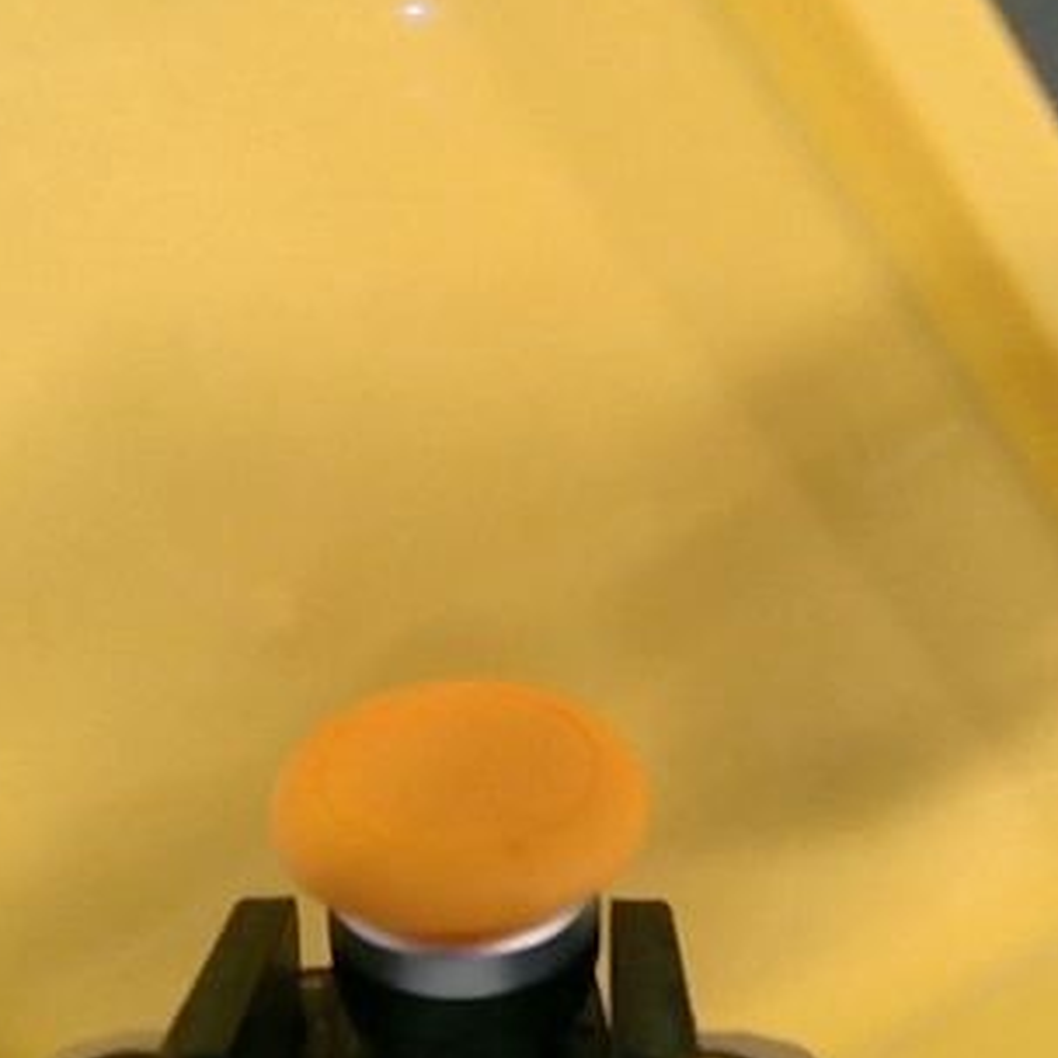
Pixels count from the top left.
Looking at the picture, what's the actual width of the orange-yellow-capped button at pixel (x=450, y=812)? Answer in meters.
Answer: 0.039 m.
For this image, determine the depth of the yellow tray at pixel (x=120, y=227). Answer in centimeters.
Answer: 19.2 cm.
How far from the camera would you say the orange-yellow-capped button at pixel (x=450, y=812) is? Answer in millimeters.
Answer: 139 mm.
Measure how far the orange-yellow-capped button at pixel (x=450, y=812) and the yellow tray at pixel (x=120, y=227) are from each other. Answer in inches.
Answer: 4.0 in.
